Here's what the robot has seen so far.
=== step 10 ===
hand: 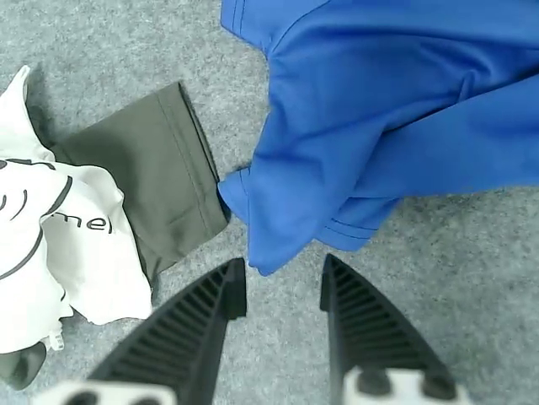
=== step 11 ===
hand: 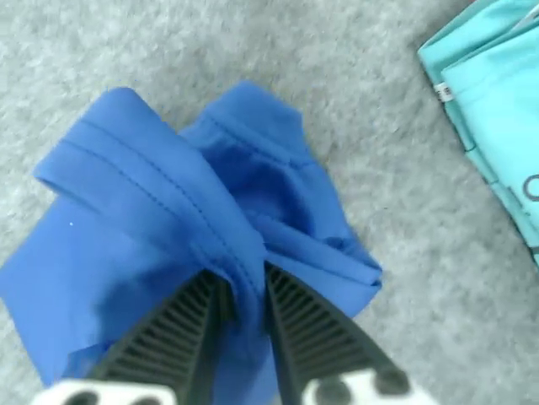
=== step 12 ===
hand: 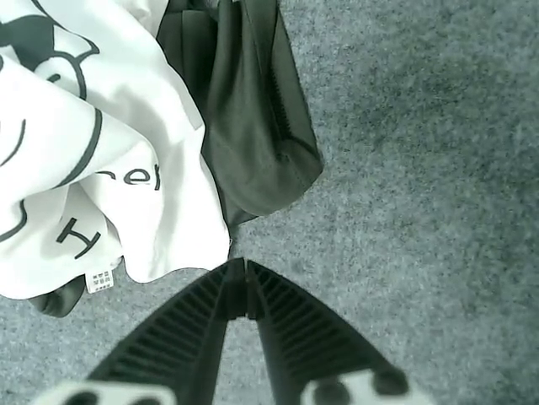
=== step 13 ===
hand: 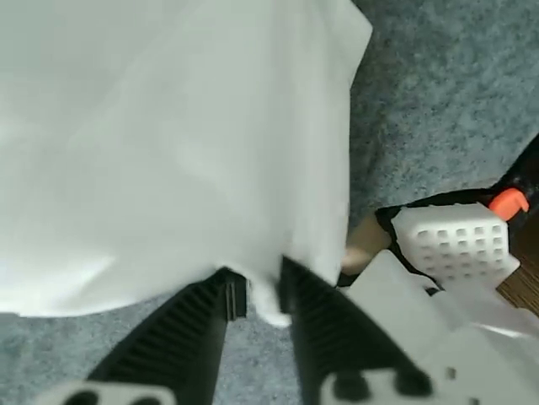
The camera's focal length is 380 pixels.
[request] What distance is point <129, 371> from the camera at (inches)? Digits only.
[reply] 3.9
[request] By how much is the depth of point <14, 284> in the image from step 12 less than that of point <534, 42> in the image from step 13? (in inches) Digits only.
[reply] 0.9
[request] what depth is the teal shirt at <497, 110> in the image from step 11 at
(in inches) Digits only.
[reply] 6.0
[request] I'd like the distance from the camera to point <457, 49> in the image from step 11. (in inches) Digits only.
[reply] 6.1
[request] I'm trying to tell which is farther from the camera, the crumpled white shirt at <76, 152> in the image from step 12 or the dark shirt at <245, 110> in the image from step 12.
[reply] dark shirt
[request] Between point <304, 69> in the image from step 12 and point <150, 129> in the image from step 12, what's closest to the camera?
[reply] point <150, 129> in the image from step 12
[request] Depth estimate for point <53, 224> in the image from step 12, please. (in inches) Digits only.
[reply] 5.5
